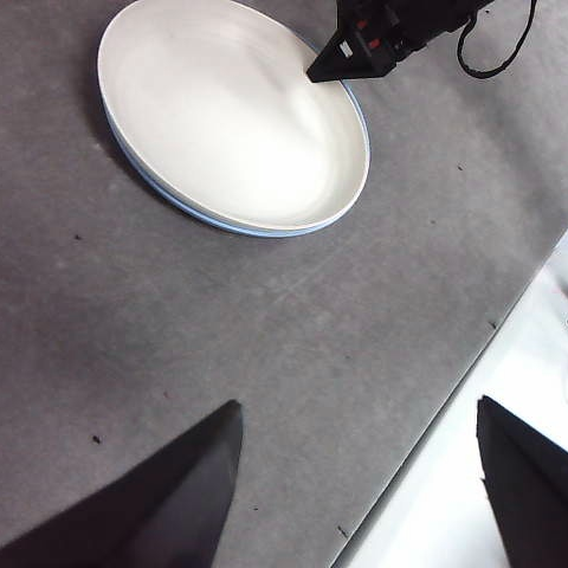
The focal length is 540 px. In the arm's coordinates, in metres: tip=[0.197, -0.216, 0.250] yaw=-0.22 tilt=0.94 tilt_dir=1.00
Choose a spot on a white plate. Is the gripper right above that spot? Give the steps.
White plate: pixel (256, 148)
Going straight down, the gripper lands at: (191, 513)
Gap right in the picture ≈ 0.008 m
Gap up in the picture ≈ 0.259 m
Picture right, in the arm's axes = (cos(yaw), sin(yaw)) = (cos(-0.22), sin(-0.22)) = (0.976, -0.218)
Picture up, in the arm's axes = (-sin(yaw), cos(yaw)) = (0.218, 0.976)
Move = gap right * picture right + gap up * picture up = 0.008 * (0.976, -0.218) + 0.259 * (0.218, 0.976) = (0.064, 0.251) m
Target = tip + move = (0.197, -0.216) + (0.064, 0.251) = (0.261, 0.035) m
Distance to move = sqrt(0.064^2 + 0.251^2) = 0.259 m
Lined up (within 0.02 m)? 0.259 >= 0.02, so no
